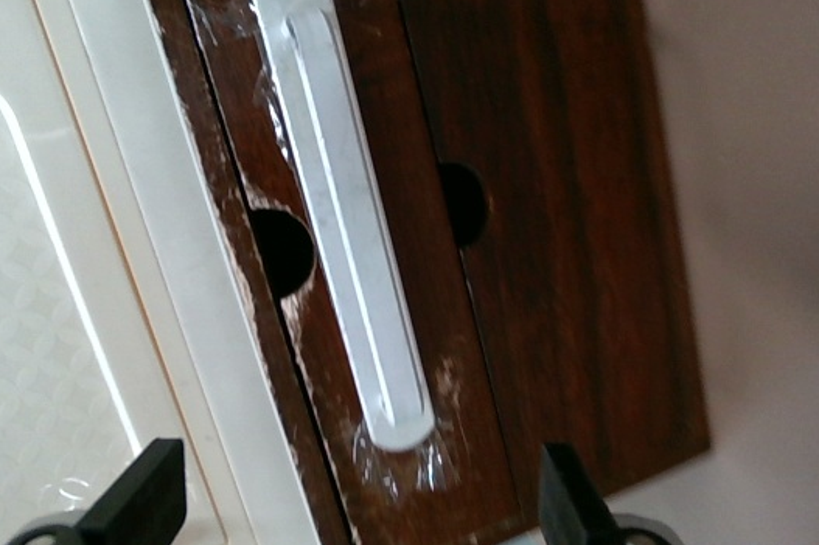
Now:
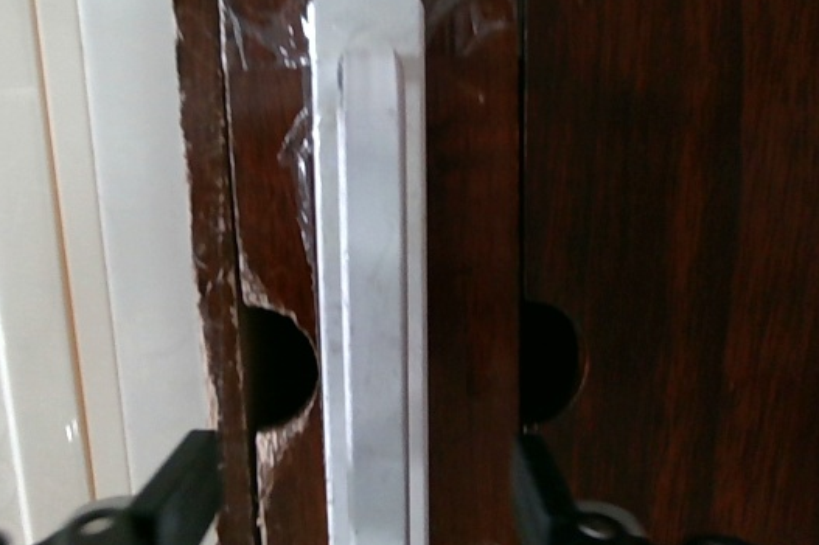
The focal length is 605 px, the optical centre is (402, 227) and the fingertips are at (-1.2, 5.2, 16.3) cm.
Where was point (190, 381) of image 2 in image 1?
[221, 279]
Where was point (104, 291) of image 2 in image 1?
[144, 229]
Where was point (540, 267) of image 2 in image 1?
[444, 139]
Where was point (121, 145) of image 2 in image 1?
[133, 119]
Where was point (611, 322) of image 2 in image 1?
[499, 166]
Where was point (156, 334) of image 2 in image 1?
[189, 251]
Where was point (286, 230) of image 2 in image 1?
[270, 150]
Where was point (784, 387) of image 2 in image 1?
[619, 185]
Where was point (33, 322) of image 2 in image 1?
[95, 266]
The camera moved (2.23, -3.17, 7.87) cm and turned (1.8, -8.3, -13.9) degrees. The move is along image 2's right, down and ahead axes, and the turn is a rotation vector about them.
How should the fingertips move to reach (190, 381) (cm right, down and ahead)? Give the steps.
Same point in image 1: (221, 279)
Lens distortion: small
Corrected for the turn = (221, 279) rotated by (-1.8, 8.3, 13.9) degrees = (303, 263)
Disparity in y = 263 - 381 = -118 px
Pixels from centre = 263 - 227 = 36 px
Depth = (focal length · move down - pixels from centre · move ahead) / disparity = (605 · (-3.17) - 36 · 7.87) / (-118) = (-1917.85 - 283.32) / (-118) = -2201.17 / (-118) = 18.7 cm
Right of the camera = (x - centre x) · depth / focal length = (190 - 402) · 18.7 / 605 = -6.6 cm
Down from the camera = (y - centre y) · depth / focal length = (381 - 227) · 18.7 / 605 = 4.8 cm
From the fingertips = (right, down, depth) - fingertips = (-6.6, 4.8, 18.7) - (-1.2, 5.2, 16.3) = (-5.4, -0.4, 2.4) cm
Would the fingertips close on that exact spot? no
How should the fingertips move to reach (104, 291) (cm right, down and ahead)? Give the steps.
Same point in image 1: (144, 229)
Lens distortion: small
Corrected for the turn = (144, 229) rotated by (-1.8, 8.3, 13.9) degrees = (246, 199)
Disparity in x = 246 - 104 = 142 px
Pixels from centre = 246 - 402 = -156 px
Depth = (focal length · move right - pixels from centre · move ahead) / disparity = (605 · 2.23 - (-156) · 7.87) / 142 = (1349.15 - (-1227.72)) / 142 = 2576.87 / 142 = 18.1 cm
Right of the camera = (x - centre x) · depth / focal length = (104 - 402) · 18.1 / 605 = -8.9 cm
Down from the camera = (y - centre y) · depth / focal length = (291 - 227) · 18.1 / 605 = 1.9 cm
From the fingertips = (right, down, depth) - fingertips = (-8.9, 1.9, 18.1) - (-1.2, 5.2, 16.3) = (-7.7, -3.3, 1.8) cm
Would the fingertips close on that exact spot? no
